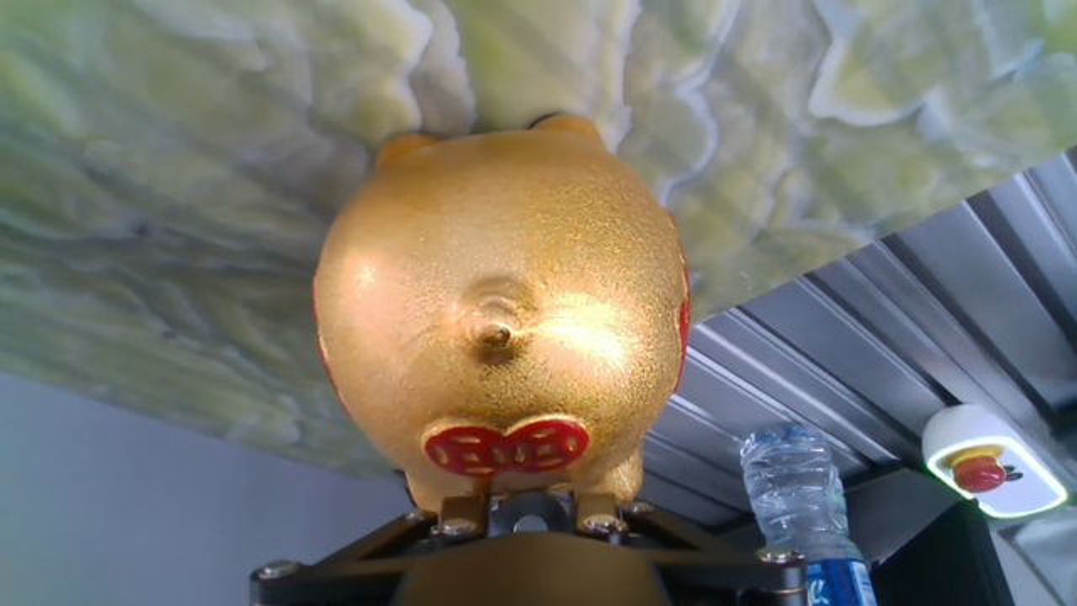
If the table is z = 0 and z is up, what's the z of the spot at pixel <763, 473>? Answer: It's 0.029m up.
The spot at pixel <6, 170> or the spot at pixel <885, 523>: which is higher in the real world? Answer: It's the spot at pixel <885, 523>.
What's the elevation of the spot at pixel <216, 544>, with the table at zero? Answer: Its height is 0.019m.
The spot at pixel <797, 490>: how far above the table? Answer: Its height is 0.045m.
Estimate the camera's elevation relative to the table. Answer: The camera is at 0.219m.
